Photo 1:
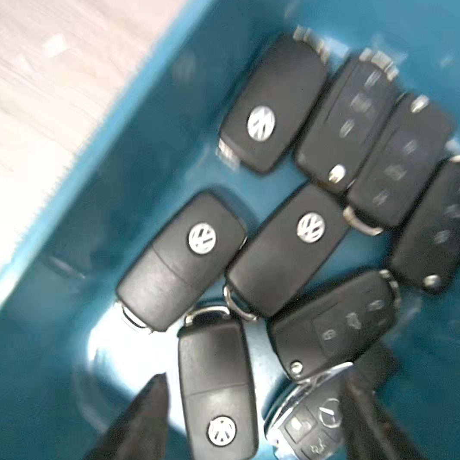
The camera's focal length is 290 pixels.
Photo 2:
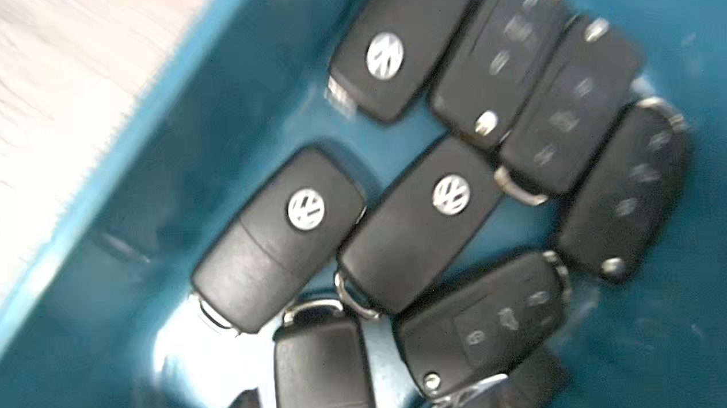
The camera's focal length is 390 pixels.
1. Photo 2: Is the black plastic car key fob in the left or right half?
right
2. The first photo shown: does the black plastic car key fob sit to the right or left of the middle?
right
